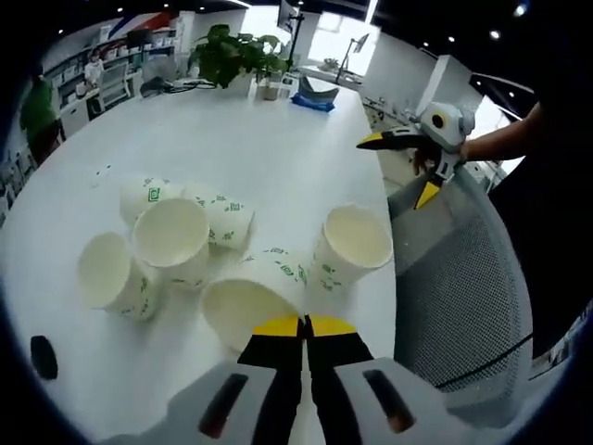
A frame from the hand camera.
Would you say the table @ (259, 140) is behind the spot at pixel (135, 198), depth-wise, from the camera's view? Yes.
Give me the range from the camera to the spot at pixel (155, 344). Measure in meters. The spot at pixel (155, 344) is at a depth of 0.132 m.
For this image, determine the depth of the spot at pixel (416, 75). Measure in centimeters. The spot at pixel (416, 75) sits 304.2 cm from the camera.
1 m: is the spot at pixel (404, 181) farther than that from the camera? Yes.
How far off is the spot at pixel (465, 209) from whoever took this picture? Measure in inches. The spot at pixel (465, 209) lies at roughly 9.6 in from the camera.
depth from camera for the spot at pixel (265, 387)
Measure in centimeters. Relative to the camera, the spot at pixel (265, 387) sits at a depth of 4.7 cm.
